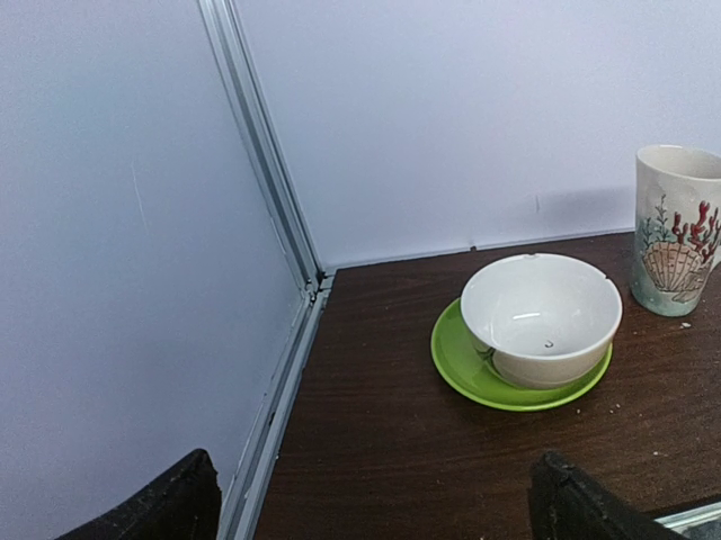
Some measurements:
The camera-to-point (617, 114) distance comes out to 359 millimetres.
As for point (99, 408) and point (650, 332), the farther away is point (650, 332).
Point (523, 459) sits 221 millimetres from the camera.
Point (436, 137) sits 413 millimetres from the camera.
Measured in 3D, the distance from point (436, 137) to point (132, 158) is 319 millimetres.
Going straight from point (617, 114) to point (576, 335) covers 296 millimetres.
